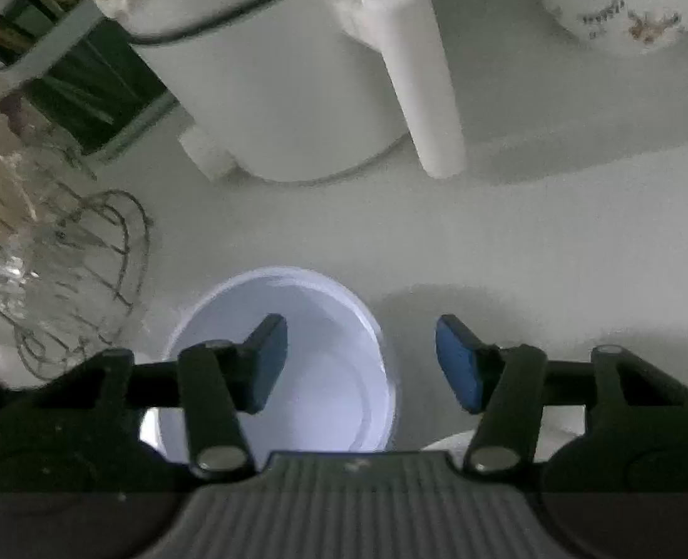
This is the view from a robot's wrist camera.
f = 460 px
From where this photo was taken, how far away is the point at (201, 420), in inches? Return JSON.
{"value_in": 2.6}
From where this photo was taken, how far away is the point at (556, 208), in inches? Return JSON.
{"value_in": 8.7}
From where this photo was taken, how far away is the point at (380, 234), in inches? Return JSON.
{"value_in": 10.0}
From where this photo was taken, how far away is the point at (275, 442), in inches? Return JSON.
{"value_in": 8.9}
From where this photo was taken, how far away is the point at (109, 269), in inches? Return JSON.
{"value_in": 12.3}
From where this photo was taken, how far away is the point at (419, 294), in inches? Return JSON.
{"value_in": 9.1}
